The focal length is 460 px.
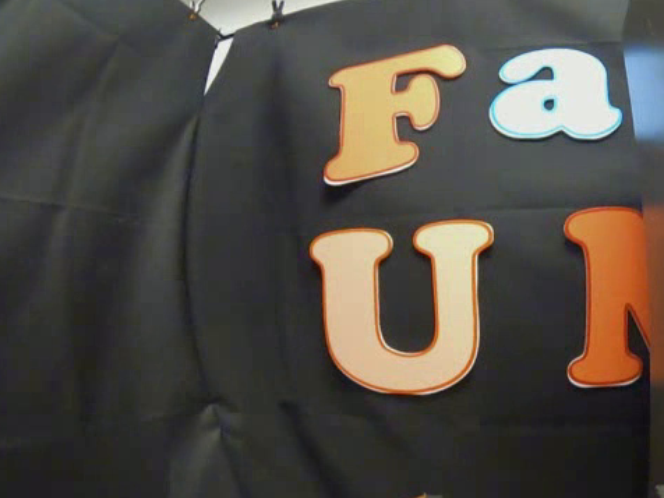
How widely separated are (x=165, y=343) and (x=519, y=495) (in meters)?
0.671

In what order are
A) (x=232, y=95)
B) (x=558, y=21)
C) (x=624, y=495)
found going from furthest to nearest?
(x=232, y=95), (x=558, y=21), (x=624, y=495)

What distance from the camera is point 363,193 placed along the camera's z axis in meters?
0.773

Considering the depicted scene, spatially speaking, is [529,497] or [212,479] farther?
[212,479]

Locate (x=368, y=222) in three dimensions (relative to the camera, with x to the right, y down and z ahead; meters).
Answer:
(0.061, -0.050, 0.755)

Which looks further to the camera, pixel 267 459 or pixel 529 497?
pixel 267 459

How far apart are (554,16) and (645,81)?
461mm

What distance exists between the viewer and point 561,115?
2.129ft

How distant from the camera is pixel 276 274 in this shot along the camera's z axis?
0.828 m

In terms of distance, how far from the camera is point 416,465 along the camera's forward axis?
659mm

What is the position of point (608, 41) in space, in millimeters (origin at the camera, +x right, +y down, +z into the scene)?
(463, -479, 653)

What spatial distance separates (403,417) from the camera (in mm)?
678

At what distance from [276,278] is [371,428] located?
1.124ft

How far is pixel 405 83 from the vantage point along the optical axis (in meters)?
0.815

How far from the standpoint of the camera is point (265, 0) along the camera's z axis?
1055 millimetres

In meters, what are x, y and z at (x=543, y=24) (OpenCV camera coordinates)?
(0.355, -0.529, 0.726)

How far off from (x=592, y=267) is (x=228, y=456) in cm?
74.5

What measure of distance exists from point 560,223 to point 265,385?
1.969ft

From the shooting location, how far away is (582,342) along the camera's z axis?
0.543 m

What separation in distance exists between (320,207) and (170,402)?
0.475 m

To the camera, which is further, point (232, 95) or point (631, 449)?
point (232, 95)

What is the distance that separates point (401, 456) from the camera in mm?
675

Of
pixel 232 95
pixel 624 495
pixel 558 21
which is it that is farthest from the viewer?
pixel 232 95
